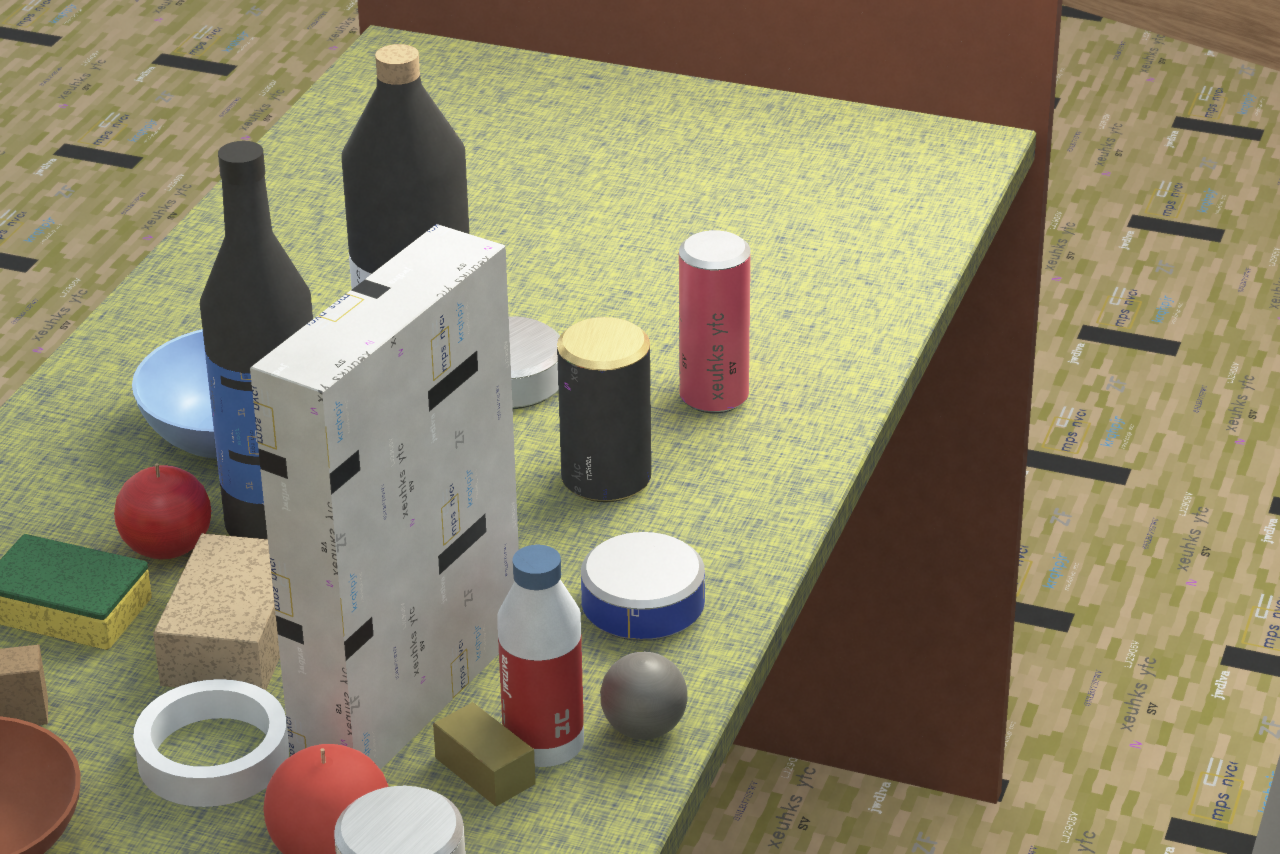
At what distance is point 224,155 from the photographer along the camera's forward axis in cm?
193.8

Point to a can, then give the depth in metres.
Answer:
(643, 586), 1.983 metres

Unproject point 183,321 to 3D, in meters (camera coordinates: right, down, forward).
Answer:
(-0.364, -0.084, 2.333)

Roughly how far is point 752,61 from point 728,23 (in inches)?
1.62

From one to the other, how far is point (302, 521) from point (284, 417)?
0.074 meters

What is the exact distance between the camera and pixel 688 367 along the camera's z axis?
2.198 metres

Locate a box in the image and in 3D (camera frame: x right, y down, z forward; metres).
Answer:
[390,494], at (-0.153, 0.041, 1.793)

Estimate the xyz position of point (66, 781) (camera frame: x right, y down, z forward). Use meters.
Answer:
(-0.360, 0.222, 1.839)

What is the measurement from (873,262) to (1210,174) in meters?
1.812

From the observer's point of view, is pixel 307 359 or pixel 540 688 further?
pixel 540 688

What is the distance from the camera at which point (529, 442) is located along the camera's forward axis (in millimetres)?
2187

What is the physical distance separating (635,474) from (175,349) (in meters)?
0.375

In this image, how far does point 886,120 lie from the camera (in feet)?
8.514

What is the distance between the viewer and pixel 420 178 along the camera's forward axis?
2043 millimetres

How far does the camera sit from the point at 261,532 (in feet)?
6.799

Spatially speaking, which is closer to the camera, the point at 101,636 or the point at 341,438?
the point at 341,438

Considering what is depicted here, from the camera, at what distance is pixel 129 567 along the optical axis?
201.1 cm

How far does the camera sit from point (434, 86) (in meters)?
2.658
